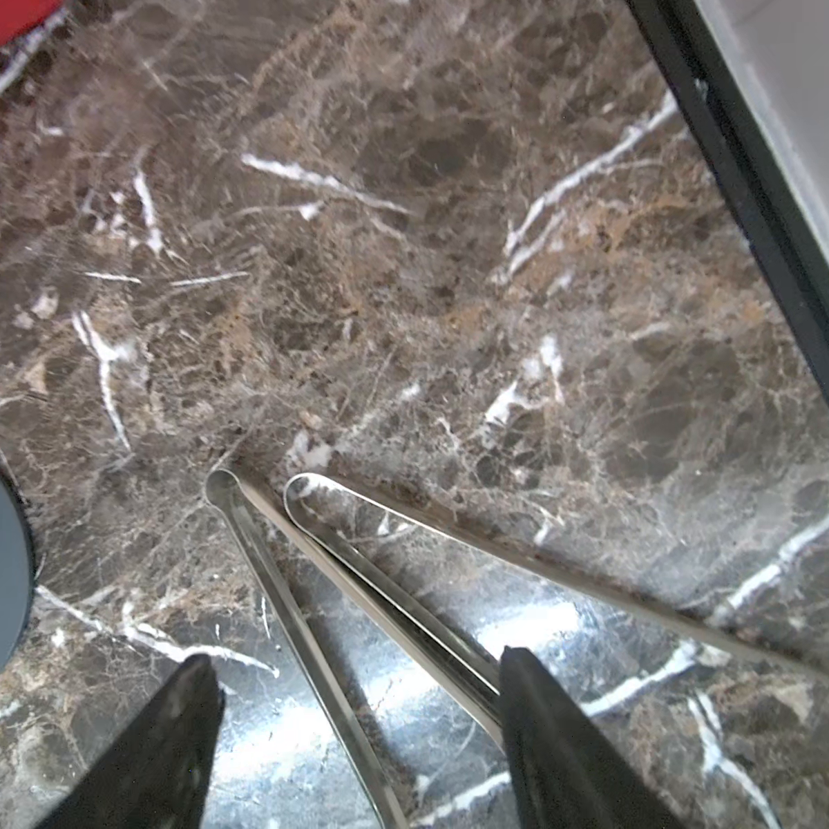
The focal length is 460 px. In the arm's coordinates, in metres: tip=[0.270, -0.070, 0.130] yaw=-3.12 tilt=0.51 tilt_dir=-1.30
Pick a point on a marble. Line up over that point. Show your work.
Marble: at (362, 240)
Going straight down, the gripper lands at: (396, 536)
Error right in the image ≈ -0.016 m
Error up in the image ≈ 0.128 m
Image right, in the arm's axes = (cos(yaw), sin(yaw)) = (cos(-3.12), sin(-3.12)) = (-1.000, -0.022)
Image up, in the arm's axes = (-sin(yaw), cos(yaw)) = (0.022, -1.000)
Move = error right · image right + error up · image up = -0.016 · (-1.000, -0.022) + 0.128 · (0.022, -1.000) = (0.019, -0.128) m
Target = tip + move = (0.270, -0.070) + (0.019, -0.128) = (0.289, -0.198) m
Length of the move = √(0.019² + (-0.128)²) = 0.129 m
Lined up to begin with (within 0.02 m)? 0.129 ≥ 0.02, so no
